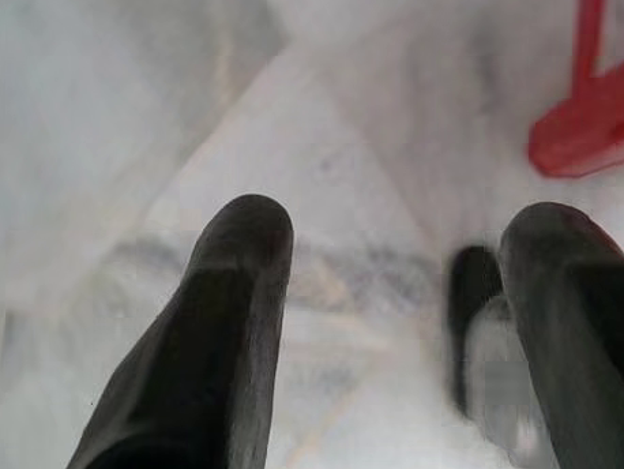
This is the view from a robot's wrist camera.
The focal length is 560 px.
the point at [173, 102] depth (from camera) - 0.676 m.
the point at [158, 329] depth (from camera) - 0.069 m.
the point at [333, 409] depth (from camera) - 0.658 m.
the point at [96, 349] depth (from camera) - 0.702 m.
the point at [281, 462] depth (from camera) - 0.668 m.
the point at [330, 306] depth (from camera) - 0.655 m.
